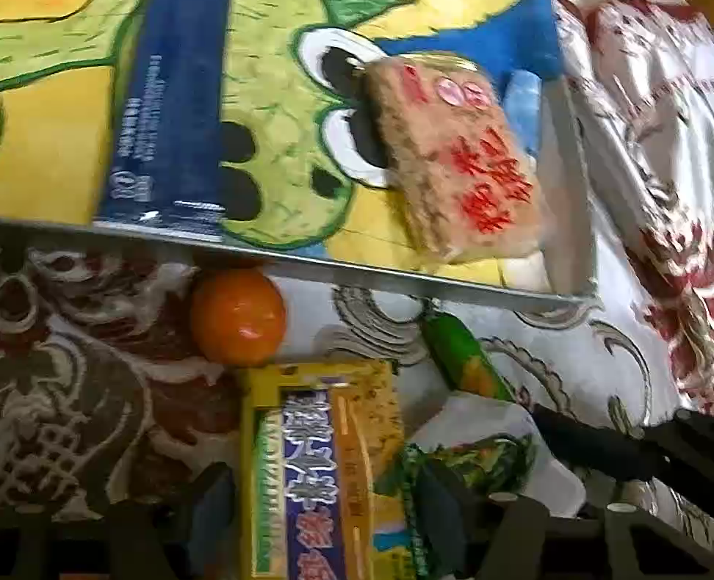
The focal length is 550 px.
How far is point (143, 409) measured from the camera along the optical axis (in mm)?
157

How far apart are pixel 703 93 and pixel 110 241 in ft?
1.28

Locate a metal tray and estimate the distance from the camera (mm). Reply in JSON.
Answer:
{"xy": [249, 258], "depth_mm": 173}

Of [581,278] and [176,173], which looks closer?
[176,173]

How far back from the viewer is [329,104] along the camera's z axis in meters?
0.23

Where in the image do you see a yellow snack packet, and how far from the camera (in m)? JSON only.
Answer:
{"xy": [322, 482], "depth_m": 0.144}

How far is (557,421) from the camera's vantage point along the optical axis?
0.20 meters

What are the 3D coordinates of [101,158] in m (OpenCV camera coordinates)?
(-0.091, -0.050, 0.178)

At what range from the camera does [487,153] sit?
0.25 meters

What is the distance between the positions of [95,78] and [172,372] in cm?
11.9

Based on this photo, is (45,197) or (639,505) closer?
(45,197)

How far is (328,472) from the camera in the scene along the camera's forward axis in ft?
0.48

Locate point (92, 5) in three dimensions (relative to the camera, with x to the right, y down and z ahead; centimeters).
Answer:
(-10.8, -12.4, 18.8)

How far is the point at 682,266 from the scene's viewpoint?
28.9 cm

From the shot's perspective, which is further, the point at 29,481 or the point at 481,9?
the point at 481,9

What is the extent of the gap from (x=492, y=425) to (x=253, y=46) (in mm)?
184

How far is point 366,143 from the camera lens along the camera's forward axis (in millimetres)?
239

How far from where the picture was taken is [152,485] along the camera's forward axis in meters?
0.15

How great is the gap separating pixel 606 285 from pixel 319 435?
211 mm

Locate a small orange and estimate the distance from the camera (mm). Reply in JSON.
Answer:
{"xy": [238, 317], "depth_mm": 174}

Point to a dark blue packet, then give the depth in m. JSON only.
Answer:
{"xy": [175, 93], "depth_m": 0.190}
